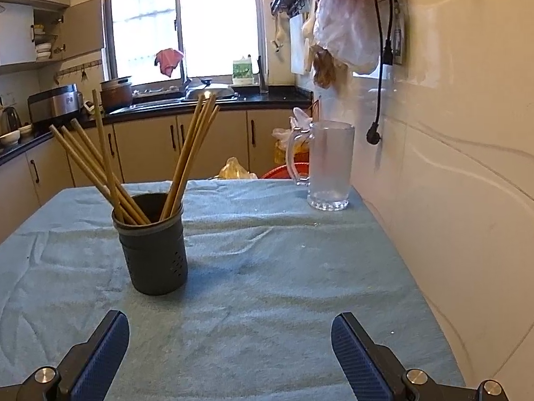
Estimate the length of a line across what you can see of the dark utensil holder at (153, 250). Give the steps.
Actual size ~ 12.2 cm
Edge pixels: (140, 195), (170, 291)
Apparent size = sqrt((170 - 140)**2 + (291 - 195)**2) = 101 px
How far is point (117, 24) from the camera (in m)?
1.68
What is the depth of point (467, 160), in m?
0.33
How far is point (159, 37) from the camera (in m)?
1.75
